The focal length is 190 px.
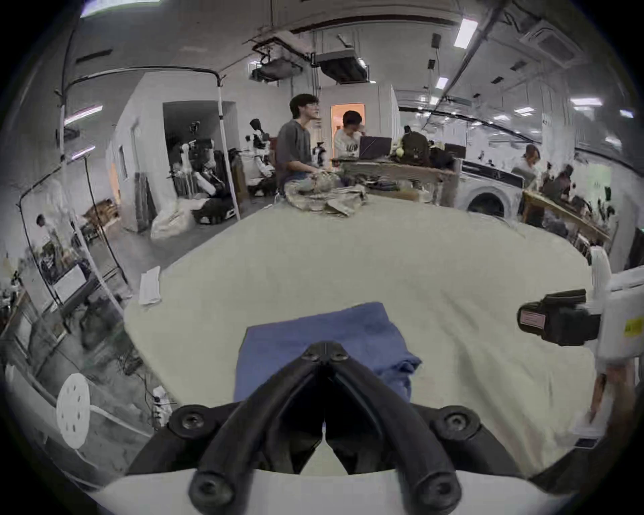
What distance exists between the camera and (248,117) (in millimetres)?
3730

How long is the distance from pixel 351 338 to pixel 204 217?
2.77 metres

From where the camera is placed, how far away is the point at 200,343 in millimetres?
254

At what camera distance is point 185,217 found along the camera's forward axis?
2313 millimetres

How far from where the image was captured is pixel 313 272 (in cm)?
41.8

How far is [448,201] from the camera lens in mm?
1294

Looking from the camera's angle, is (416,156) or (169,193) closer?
(416,156)

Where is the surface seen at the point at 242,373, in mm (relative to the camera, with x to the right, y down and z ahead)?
(-94, 134, 185)

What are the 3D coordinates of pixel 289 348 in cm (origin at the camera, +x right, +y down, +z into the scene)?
(-4.0, 11.1, 21.6)

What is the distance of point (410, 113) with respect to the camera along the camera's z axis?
549.0 centimetres

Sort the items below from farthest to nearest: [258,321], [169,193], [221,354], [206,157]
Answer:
1. [169,193]
2. [206,157]
3. [258,321]
4. [221,354]

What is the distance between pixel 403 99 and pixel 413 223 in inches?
314.83

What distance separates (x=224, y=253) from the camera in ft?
1.64

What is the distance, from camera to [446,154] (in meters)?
1.17

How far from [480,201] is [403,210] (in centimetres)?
92.6

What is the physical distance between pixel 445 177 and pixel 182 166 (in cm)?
305.2

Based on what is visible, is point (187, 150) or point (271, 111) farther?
point (271, 111)

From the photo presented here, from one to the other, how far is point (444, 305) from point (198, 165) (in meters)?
3.08

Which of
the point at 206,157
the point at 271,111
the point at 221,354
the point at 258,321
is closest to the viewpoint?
the point at 221,354

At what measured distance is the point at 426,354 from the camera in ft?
0.77

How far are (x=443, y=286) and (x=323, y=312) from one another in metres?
0.26

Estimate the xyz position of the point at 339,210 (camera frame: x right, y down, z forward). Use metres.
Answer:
(0.064, -0.180, 0.699)

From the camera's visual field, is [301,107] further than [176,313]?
Yes
